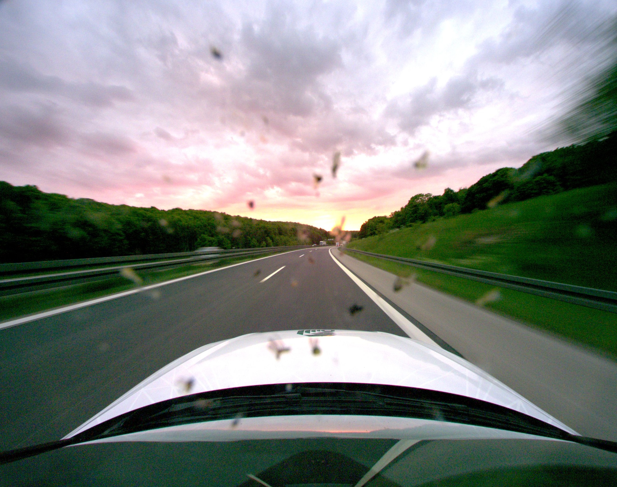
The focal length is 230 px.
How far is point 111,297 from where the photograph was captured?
6.87 metres

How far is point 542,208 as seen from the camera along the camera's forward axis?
11.2 meters

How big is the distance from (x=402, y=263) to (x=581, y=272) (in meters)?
5.83

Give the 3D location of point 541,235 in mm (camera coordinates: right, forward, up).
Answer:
(9013, 9094, 246)

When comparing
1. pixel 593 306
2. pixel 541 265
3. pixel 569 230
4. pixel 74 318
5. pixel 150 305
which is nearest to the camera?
pixel 593 306

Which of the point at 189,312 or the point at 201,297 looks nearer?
the point at 189,312

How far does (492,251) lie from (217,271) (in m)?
13.9

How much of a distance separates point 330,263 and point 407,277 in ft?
29.4

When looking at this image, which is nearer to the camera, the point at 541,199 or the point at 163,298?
the point at 163,298

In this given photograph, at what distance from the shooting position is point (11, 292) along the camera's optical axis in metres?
5.34

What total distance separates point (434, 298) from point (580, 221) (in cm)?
710

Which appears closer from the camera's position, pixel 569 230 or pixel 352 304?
pixel 352 304

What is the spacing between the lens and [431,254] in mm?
14602

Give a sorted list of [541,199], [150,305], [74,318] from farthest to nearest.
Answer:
1. [541,199]
2. [150,305]
3. [74,318]

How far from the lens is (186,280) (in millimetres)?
9840

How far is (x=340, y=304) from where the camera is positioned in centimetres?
578

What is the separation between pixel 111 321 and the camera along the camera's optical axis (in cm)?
472

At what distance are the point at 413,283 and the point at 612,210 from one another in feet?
20.1

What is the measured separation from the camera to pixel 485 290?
620 centimetres

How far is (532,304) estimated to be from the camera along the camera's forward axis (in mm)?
4651

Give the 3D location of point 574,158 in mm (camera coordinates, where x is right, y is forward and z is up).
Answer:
(8773, 7729, 2768)

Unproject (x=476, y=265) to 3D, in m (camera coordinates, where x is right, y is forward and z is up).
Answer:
(6.84, 9.66, -0.95)

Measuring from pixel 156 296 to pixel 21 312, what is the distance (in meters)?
2.59
